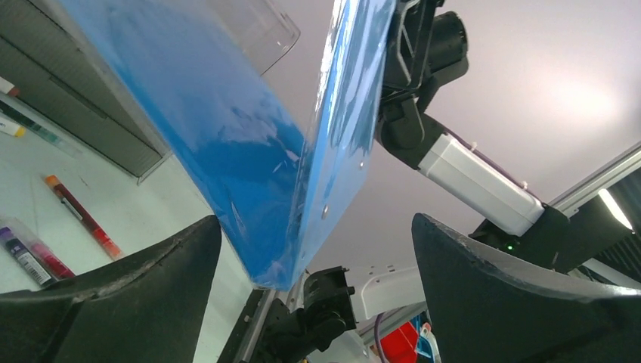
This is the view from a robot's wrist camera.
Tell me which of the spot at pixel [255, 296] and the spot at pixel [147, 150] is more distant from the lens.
the spot at pixel [255, 296]
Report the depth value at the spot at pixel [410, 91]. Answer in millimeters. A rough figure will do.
345 mm
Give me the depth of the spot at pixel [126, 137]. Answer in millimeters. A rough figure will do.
441 mm
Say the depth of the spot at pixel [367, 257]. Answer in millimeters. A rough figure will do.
787 mm
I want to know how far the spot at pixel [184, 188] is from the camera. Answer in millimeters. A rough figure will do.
583 mm
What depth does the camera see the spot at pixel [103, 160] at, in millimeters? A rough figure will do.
449 mm
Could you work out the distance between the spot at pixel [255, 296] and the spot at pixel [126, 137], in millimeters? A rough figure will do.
316 mm
